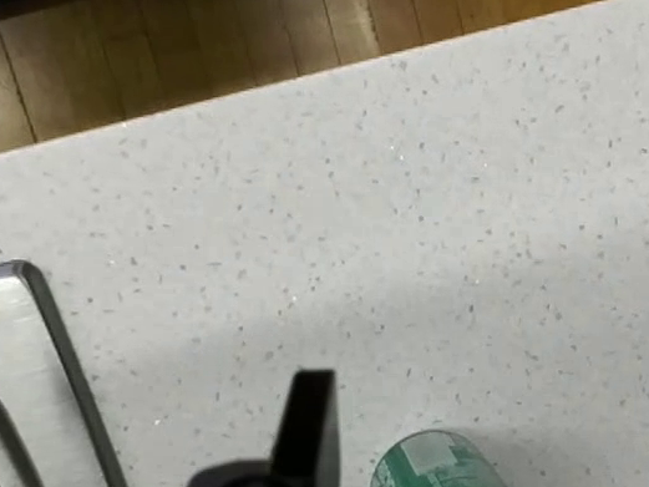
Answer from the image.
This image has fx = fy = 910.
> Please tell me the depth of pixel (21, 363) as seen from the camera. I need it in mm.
378 mm
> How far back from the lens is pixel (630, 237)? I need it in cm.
40.1 cm
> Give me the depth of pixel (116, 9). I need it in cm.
114.2 cm
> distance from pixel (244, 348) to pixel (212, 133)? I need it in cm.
9.0 cm
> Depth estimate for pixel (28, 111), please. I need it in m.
1.153 m
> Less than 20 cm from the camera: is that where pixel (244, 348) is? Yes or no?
no
